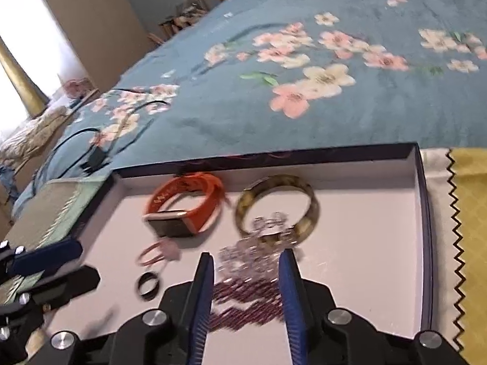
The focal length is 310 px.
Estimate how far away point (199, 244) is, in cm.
23.2
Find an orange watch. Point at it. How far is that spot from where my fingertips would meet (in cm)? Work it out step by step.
Where the fingertips would meet: pixel (246, 270), depth ≈ 12.9 cm
Orange watch: pixel (166, 222), depth ≈ 23.3 cm
Ahead = object depth − fingertip depth = 23.3 − 12.9 = 10.4 cm
Right of the fingertips ≈ -6.2 cm
Down from the fingertips ≈ -0.8 cm
Distance = √(ahead² + right² + down²) = √(10.4² + (-6.2)² + (-0.8)²) = 12.1 cm
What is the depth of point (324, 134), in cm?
39.0
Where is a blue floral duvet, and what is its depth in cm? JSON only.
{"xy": [381, 41], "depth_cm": 57.1}
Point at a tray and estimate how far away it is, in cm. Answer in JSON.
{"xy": [370, 245], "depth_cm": 17.6}
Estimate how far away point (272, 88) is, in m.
0.48
